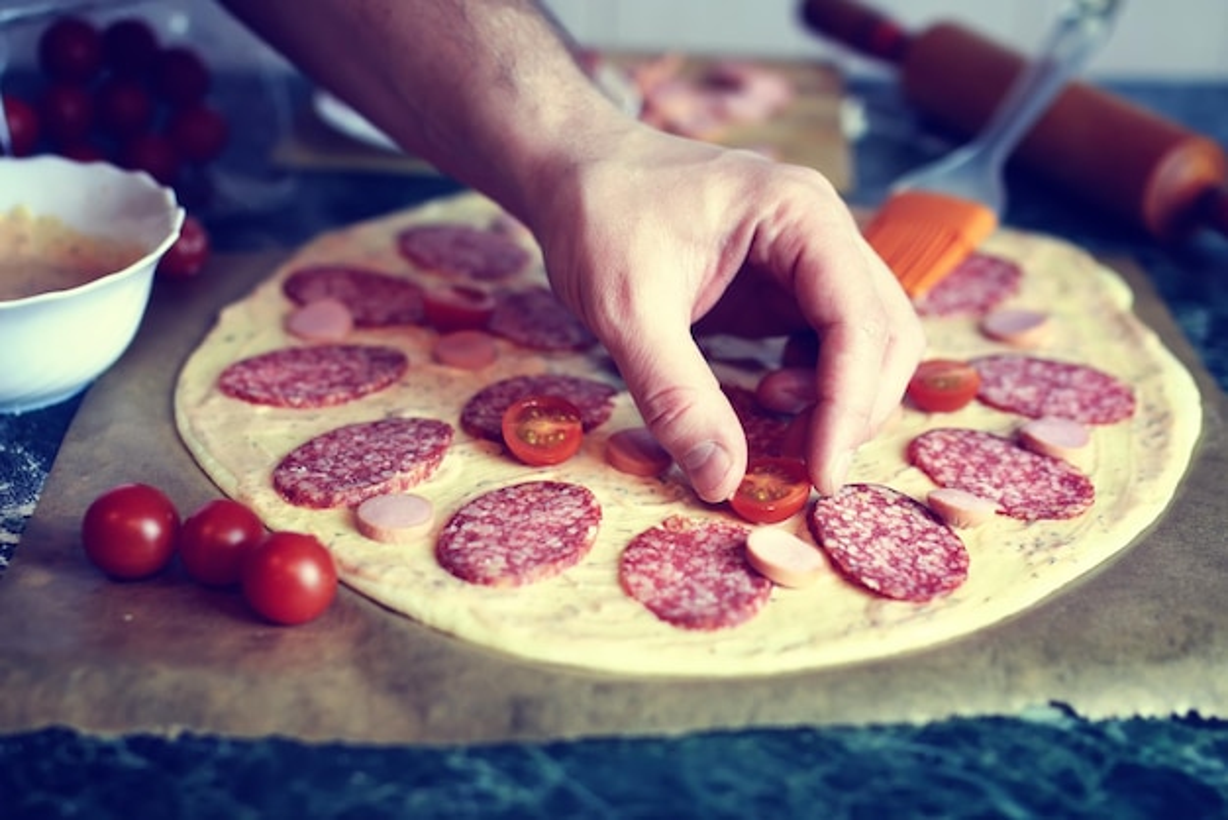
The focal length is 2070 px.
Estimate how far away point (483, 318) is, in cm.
81.1
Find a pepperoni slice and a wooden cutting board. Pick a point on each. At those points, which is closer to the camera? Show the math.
Pepperoni slice: pixel (1003, 473), depth ≈ 71.8 cm
Wooden cutting board: pixel (779, 134), depth ≈ 102.8 cm
Comparison: 71.8 < 102.8
Answer: pepperoni slice
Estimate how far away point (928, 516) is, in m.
0.69
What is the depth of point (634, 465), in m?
0.71
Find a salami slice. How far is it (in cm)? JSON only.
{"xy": [312, 375], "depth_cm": 77.0}
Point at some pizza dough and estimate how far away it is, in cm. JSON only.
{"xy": [646, 501], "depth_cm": 69.9}
